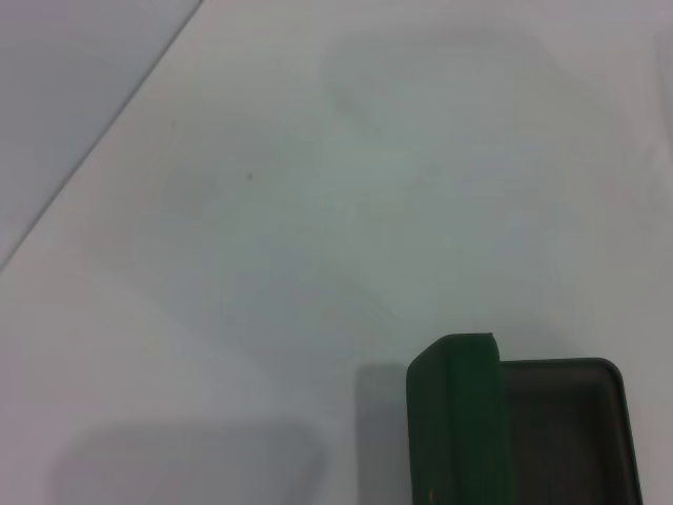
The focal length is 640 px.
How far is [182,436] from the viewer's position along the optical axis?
0.888 feet

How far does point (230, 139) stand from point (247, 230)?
0.049 m

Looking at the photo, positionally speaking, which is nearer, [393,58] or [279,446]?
[279,446]

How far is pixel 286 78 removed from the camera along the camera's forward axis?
319mm

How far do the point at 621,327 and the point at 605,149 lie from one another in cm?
8.1

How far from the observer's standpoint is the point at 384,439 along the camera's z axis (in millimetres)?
262

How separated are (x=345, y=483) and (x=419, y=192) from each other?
0.427 feet

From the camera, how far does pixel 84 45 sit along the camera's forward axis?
29.4 cm

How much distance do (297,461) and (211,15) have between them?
0.740ft

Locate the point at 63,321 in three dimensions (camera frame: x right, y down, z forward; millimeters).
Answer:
(-120, 30, 292)

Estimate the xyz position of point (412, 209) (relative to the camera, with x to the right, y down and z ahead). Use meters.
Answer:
(0.038, -0.021, 0.291)

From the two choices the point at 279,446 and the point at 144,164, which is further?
the point at 144,164

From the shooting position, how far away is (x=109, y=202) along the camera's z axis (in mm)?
308

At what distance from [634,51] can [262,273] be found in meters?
0.203

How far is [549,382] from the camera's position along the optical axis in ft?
0.824

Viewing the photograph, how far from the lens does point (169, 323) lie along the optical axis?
0.286 meters

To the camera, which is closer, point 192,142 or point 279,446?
point 279,446

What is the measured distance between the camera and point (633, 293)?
269 millimetres

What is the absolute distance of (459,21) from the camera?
318 mm

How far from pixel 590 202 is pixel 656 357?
0.070 m

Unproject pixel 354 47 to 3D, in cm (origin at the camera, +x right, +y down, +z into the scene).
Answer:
(1.3, -10.3, 32.0)
